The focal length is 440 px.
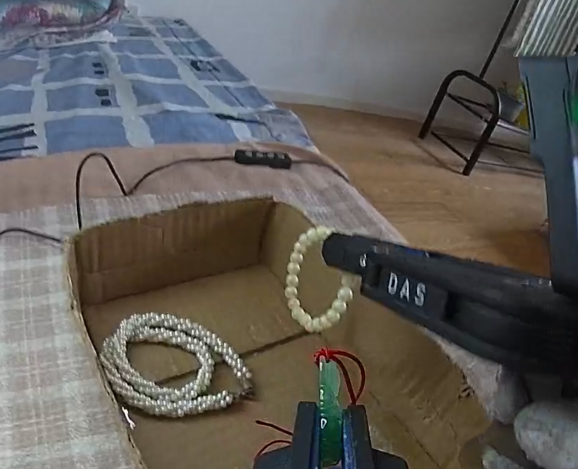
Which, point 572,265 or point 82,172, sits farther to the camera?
point 82,172

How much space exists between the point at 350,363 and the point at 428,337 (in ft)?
0.215

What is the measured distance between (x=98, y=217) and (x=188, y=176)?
4.63 inches

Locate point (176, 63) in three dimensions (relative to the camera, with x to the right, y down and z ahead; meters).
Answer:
(-0.240, -0.368, 0.862)

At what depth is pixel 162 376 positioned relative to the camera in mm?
245

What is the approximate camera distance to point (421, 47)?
182.2cm

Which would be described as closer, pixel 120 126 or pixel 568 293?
pixel 568 293

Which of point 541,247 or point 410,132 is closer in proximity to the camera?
point 541,247

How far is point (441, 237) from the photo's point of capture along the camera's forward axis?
1183 millimetres

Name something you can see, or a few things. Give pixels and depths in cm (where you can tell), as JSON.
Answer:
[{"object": "open cardboard box", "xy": [177, 236], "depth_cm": 30.1}, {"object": "green pendant", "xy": [327, 393], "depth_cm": 11.9}, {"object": "coiled pearl necklace", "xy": [174, 366]}]

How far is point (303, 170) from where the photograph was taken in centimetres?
53.0

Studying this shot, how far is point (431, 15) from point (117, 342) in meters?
1.962

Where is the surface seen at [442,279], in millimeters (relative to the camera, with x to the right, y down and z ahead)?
(44, 12, 120)

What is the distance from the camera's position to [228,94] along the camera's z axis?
0.760m

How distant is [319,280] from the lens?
1.021 feet

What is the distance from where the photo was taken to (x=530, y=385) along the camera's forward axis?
0.122m

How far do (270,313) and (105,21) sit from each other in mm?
900

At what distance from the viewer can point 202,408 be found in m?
0.232
